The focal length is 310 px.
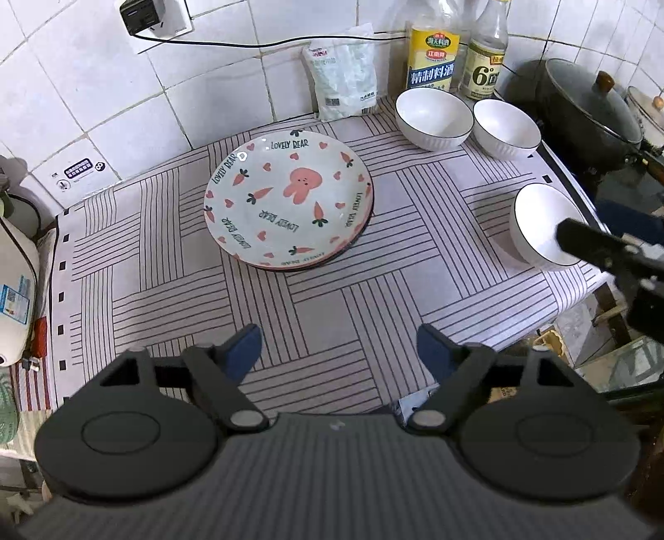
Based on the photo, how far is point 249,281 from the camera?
0.36 meters

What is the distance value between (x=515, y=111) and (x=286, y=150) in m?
0.38

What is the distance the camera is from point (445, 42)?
347mm

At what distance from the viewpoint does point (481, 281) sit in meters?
0.34

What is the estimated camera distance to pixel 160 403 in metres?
0.06

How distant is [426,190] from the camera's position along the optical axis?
404 mm

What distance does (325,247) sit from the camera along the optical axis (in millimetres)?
333

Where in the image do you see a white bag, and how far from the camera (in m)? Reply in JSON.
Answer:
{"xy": [342, 75], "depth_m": 0.396}

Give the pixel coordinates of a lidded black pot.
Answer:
[589,112]

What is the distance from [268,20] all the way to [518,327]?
1.680ft

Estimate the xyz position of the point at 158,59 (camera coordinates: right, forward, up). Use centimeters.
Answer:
(-24.2, 30.9, 27.2)

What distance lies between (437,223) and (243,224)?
24.2 centimetres

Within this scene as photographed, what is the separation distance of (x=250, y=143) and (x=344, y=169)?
13.1cm

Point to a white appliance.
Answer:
[17,283]

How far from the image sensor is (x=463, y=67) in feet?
1.49

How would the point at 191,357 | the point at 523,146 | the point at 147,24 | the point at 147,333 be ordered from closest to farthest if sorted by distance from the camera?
1. the point at 191,357
2. the point at 147,24
3. the point at 147,333
4. the point at 523,146

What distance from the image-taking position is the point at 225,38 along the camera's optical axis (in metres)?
0.33

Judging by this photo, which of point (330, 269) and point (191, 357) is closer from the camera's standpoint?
point (191, 357)

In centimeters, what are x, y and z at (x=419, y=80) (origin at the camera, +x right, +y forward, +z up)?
(13.1, 41.4, 27.5)

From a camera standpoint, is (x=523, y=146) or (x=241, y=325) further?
(x=523, y=146)
